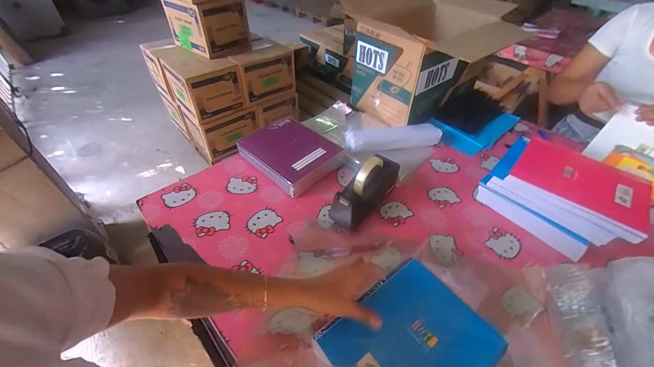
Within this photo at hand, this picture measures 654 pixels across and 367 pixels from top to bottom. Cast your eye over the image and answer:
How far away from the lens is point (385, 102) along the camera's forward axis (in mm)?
1013

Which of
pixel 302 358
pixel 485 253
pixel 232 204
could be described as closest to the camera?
pixel 302 358

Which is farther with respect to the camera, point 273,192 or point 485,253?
point 273,192

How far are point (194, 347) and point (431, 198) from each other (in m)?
1.269

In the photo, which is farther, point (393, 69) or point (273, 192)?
point (393, 69)

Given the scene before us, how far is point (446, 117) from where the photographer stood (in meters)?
1.057

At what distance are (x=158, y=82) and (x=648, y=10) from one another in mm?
2669

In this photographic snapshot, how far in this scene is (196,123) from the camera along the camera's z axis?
1.879 m

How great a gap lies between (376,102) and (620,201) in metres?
0.704

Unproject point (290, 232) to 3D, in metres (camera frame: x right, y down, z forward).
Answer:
(-0.089, 0.119, 0.686)

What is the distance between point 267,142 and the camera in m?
0.833

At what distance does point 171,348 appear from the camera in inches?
51.41

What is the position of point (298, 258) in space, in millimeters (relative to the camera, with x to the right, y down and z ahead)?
(-64, 169, 636)

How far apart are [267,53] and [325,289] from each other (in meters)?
1.971

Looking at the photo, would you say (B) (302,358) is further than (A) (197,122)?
No

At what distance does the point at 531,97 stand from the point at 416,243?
2.157m

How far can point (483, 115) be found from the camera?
1.099 meters

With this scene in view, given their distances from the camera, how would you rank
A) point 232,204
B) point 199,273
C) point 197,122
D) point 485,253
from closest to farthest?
point 199,273 < point 485,253 < point 232,204 < point 197,122

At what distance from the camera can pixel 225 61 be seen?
1888mm

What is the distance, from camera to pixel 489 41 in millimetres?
813

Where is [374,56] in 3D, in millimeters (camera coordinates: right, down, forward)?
(162, -432, 956)

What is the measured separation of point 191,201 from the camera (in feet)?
2.469

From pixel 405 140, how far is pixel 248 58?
1.453 meters
